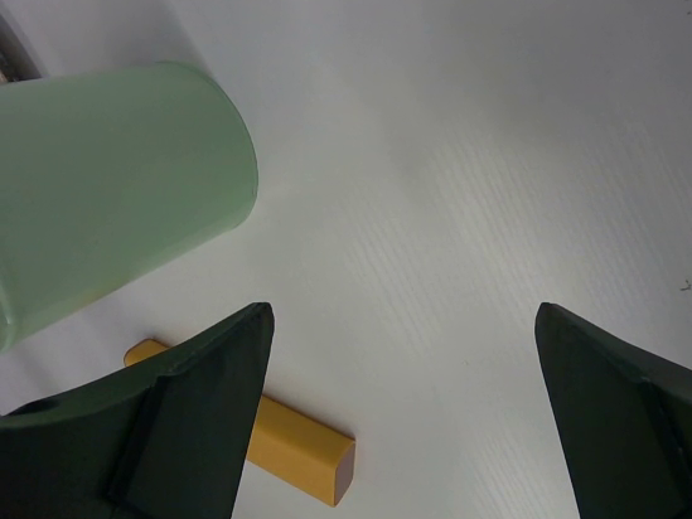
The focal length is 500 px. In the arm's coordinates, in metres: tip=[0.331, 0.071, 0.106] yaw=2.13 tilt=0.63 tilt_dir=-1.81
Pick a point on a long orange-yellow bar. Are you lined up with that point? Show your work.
Long orange-yellow bar: pixel (296, 441)
Where the gripper would land if lowered vertically: (499, 214)
Gap right in the image ≈ -0.126 m
Gap up in the image ≈ -0.183 m
Image right, in the arm's axes = (cos(yaw), sin(yaw)) = (cos(2.13), sin(2.13)) = (-0.531, 0.848)
Image up, in the arm's axes = (-sin(yaw), cos(yaw)) = (-0.848, -0.531)
Move = gap right · image right + gap up · image up = -0.126 · (-0.531, 0.848) + (-0.183) · (-0.848, -0.531) = (0.222, -0.010) m
Target = tip + move = (0.331, 0.071) + (0.222, -0.010) = (0.553, 0.061) m
Distance to move = √(0.222² + (-0.010)²) = 0.222 m
Lined up (within 0.02 m)? 0.222 ≥ 0.02, so no
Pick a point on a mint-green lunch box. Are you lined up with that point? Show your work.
Mint-green lunch box: pixel (114, 183)
Where the gripper would land if lowered vertically: (499, 214)
Gap right in the image ≈ -0.143 m
Gap up in the image ≈ 0.020 m
Image right, in the arm's axes = (cos(yaw), sin(yaw)) = (cos(2.13), sin(2.13)) = (-0.531, 0.848)
Image up, in the arm's axes = (-sin(yaw), cos(yaw)) = (-0.848, -0.531)
Move = gap right · image right + gap up · image up = -0.143 · (-0.531, 0.848) + 0.020 · (-0.848, -0.531) = (0.059, -0.132) m
Target = tip + move = (0.331, 0.071) + (0.059, -0.132) = (0.390, -0.061) m
Distance to move = √(0.059² + (-0.132)²) = 0.145 m
Lined up (within 0.02 m)? 0.145 ≥ 0.02, so no
